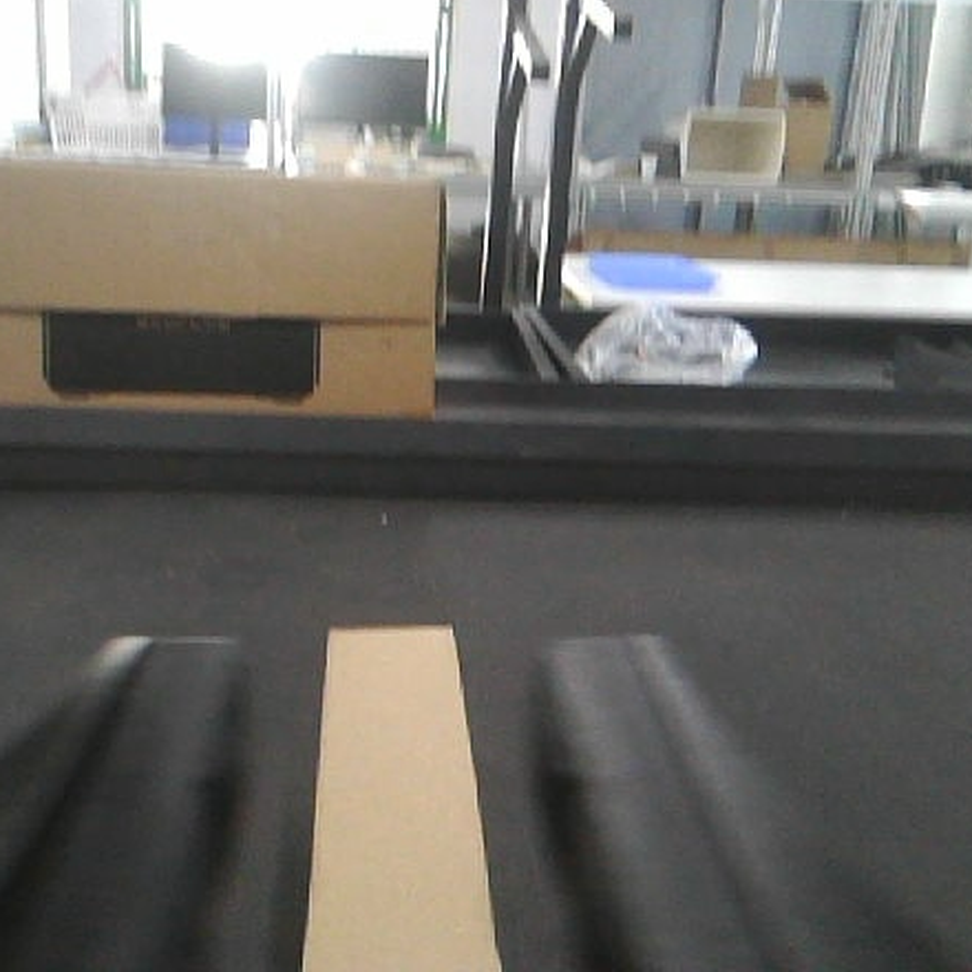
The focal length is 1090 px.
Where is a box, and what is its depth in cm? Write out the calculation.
Location: (142, 286)
Edge pixels: (169, 407), (177, 169)
Apparent span = sqrt((177 - 169)^2 + (407 - 169)^2) = 238 px
Real span ≈ 21.5 cm
Depth = focal length * real span / apparent span = 1090 * 21.5 / 238 = 98.5 cm
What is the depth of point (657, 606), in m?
0.820
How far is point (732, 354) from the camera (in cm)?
170.5
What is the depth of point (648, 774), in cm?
7.9
